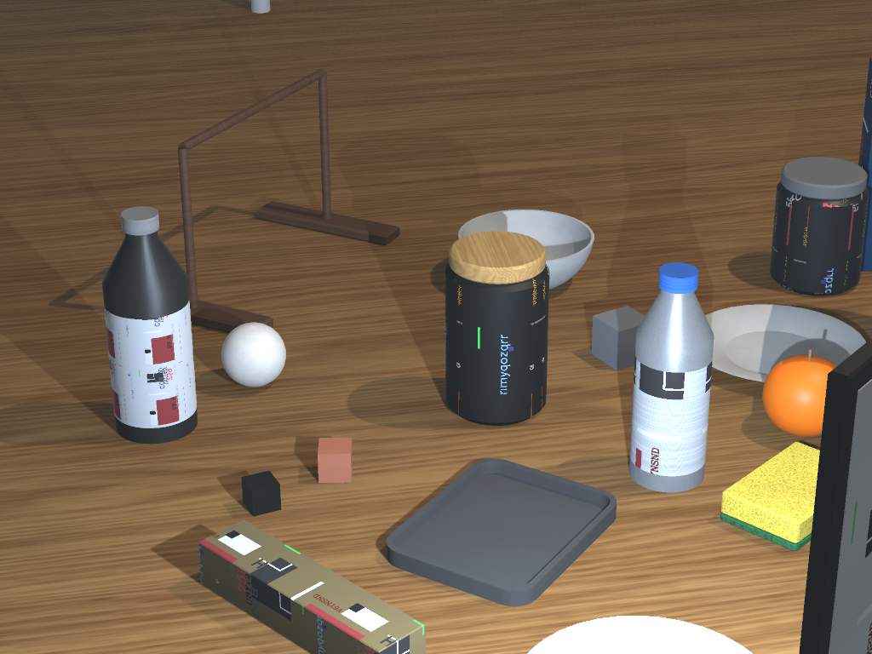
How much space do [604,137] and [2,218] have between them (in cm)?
71.7

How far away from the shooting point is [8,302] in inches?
69.25

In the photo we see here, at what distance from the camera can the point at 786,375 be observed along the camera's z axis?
58.55 inches

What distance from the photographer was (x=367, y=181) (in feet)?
6.712

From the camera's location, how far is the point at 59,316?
173.1 cm

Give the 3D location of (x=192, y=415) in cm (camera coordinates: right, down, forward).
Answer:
(-20.6, 7.5, 152.2)

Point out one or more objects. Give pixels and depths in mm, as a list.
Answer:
- bottle (672, 386): 1393 mm
- box (302, 596): 1241 mm

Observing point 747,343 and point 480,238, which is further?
point 747,343

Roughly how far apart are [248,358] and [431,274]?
307 mm

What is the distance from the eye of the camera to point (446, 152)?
2.132 metres

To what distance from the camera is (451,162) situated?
2.101 metres

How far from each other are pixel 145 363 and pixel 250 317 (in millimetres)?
237

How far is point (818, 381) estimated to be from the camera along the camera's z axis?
4.847 ft

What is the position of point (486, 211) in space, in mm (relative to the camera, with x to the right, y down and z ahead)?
(55, -126, 1965)

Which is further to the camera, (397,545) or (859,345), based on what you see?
(859,345)

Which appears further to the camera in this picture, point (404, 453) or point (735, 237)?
point (735, 237)

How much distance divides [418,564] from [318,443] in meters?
0.172

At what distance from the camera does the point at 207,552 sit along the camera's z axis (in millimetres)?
1299
